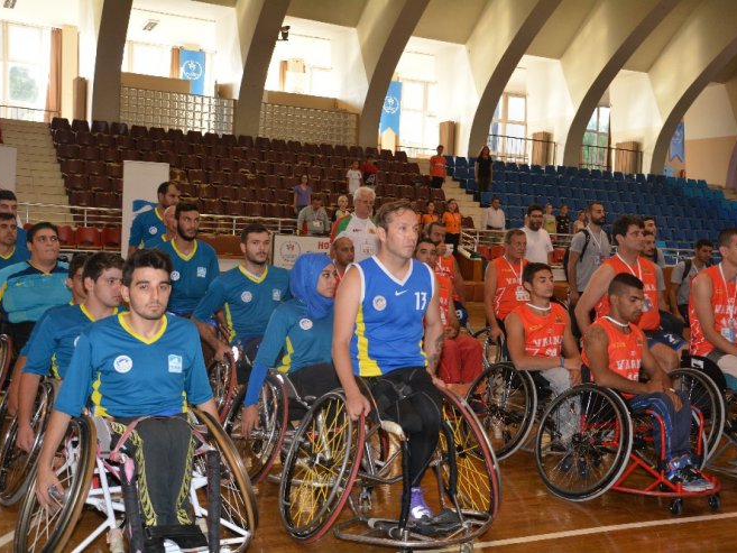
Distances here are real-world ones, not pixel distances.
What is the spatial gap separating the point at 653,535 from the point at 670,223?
15611 mm

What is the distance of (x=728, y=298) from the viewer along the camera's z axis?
15.3ft

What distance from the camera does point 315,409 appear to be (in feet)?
10.7

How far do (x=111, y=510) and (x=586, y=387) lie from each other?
7.14 feet

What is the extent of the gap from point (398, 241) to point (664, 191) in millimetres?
17536

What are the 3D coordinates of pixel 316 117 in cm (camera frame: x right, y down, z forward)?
(-101, -313, 1715)

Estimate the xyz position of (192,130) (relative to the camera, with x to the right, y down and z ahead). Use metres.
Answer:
(-3.02, -2.51, 15.05)

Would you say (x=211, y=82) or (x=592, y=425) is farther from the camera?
(x=211, y=82)

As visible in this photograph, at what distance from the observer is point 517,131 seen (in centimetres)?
2258

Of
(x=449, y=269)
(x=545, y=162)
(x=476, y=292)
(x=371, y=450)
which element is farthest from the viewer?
(x=545, y=162)

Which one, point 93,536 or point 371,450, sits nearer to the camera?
point 93,536

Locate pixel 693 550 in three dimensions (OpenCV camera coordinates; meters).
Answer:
(1.26, 1.06, 3.35)

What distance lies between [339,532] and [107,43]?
41.5 feet

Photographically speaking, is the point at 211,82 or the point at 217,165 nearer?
the point at 217,165

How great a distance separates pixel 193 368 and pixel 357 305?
0.63 meters

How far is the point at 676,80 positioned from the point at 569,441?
669 inches

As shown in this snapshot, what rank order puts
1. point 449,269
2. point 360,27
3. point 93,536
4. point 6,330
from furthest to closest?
point 360,27, point 449,269, point 6,330, point 93,536

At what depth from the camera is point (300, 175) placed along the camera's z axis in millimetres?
14551

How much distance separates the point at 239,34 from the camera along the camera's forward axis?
15678mm

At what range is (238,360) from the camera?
439 centimetres

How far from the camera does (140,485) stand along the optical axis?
2.59 m

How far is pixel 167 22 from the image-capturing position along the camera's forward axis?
18.5m

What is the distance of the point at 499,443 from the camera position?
489 cm
